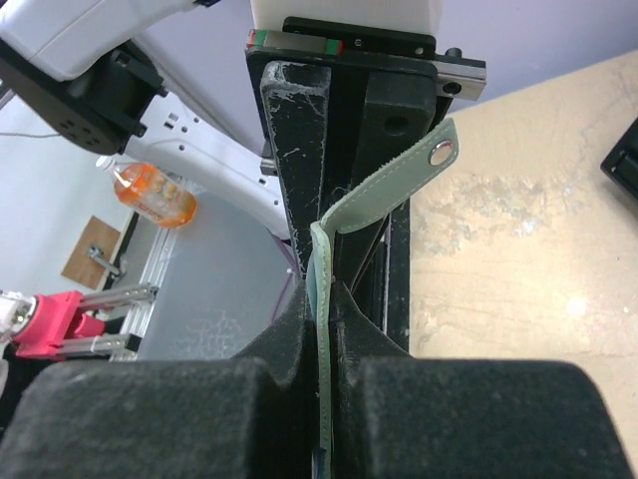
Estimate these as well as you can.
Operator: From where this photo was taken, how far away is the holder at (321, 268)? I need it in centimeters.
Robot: 11.4 centimeters
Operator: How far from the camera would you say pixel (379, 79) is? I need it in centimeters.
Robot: 11.8 centimeters
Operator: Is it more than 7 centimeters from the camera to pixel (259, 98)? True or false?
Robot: True
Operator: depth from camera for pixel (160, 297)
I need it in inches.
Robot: 31.2 inches
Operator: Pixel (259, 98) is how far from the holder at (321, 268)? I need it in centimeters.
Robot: 6.3 centimeters
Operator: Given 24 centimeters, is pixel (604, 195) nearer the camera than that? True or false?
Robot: False
